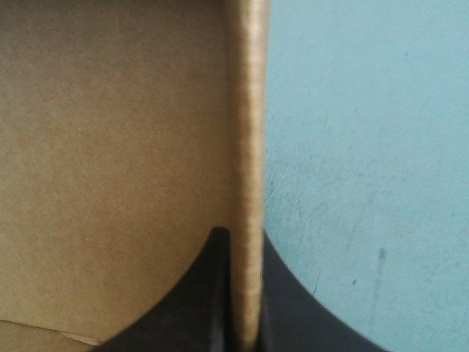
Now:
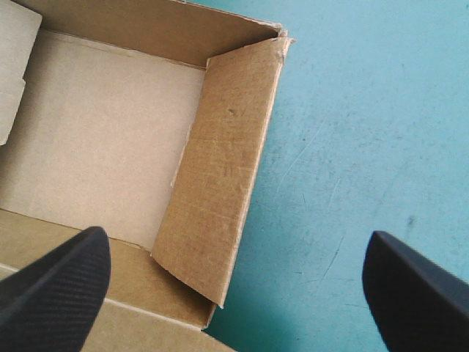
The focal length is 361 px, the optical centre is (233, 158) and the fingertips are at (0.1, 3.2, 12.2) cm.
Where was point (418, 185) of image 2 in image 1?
[384, 219]
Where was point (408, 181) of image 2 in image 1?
[374, 215]
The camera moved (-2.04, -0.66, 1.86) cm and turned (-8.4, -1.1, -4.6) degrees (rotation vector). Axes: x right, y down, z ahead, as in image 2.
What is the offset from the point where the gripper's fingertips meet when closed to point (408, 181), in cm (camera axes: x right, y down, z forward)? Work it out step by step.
In image 1: (374, 215)
Lens distortion: small
Corrected for the turn = (374, 215) rotated by (8.4, 1.1, 4.6) degrees = (377, 173)
Parallax in x = 377 − 408 = -31 px
Pixels from centre = 377 − 233 = 144 px
Depth = (focal length × move right − pixels from centre × move ahead) ÷ parallax = (361 × (-2.04) − 144 × 1.86) ÷ (-31) = (-736.44 − 267.84) ÷ (-31) = -1004.28 ÷ (-31) = 32.4 cm
Right of the camera ≈ 15.5 cm
Down from the camera ≈ 2.0 cm
Offset = (right, down, depth) − fingertips = (15.5, 2.0, 32.4) − (0.1, 3.2, 12.2) = (15.4, -1.2, 20.2) cm
Is that point where the fingertips would close? no
